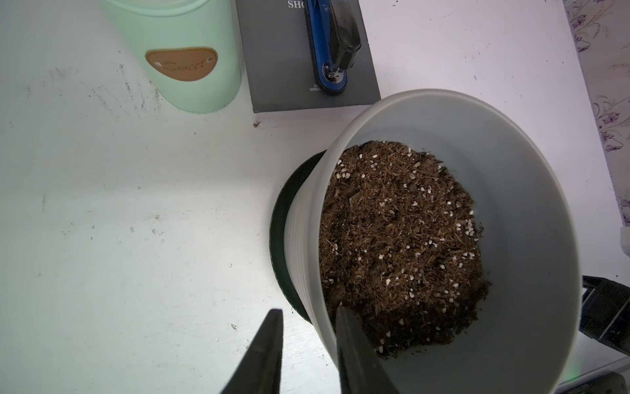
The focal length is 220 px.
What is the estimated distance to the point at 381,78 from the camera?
13.84 inches

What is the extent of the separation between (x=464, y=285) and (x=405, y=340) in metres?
0.073

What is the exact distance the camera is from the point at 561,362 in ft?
0.479

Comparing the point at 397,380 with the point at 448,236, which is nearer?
the point at 397,380

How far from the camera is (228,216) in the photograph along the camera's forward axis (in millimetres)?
271

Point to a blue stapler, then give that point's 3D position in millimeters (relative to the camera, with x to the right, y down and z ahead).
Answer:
(332,44), at (23, -151, 237)

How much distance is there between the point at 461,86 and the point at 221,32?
0.396 metres

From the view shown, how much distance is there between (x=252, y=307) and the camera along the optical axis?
0.263m

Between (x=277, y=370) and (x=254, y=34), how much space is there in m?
0.308

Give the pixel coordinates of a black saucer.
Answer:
[281,218]

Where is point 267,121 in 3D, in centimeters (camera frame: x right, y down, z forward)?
(-5.9, -9.2, 29.8)

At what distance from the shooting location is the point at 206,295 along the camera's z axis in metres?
0.254

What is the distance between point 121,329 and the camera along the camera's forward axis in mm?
232

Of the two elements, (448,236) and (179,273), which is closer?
(448,236)

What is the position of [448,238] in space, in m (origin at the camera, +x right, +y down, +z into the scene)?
(0.133, 0.040, 0.214)

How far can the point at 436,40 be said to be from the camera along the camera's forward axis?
1.281ft

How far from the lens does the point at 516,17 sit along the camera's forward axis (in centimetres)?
44.8

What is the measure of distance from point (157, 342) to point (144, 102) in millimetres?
258

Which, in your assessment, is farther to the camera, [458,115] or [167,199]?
[167,199]
